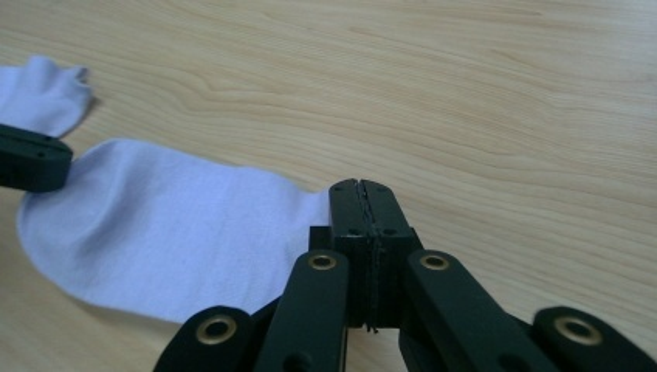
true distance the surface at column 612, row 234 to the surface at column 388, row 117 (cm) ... 13.5
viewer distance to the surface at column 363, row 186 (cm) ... 12.3
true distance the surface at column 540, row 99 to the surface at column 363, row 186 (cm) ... 16.4
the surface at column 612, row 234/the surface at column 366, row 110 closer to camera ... surface at column 612, row 234
